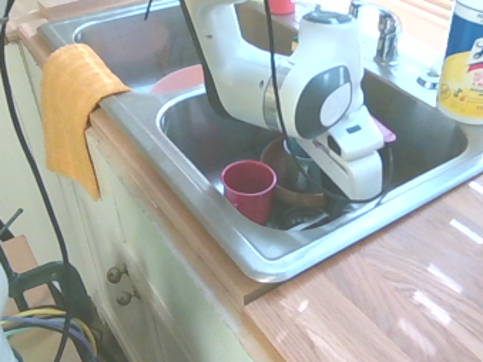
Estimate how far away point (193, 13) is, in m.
0.608
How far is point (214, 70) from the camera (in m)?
0.687
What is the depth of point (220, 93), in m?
0.704
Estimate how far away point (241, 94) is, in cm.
68.8
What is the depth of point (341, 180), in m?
0.806
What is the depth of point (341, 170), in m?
0.795
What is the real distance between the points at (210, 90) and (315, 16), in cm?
16.0
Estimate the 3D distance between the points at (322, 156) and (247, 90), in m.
0.207
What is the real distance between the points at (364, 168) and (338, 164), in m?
0.056
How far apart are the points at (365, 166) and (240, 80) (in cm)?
20.6
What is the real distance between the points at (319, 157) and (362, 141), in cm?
12.1
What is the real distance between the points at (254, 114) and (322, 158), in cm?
19.0
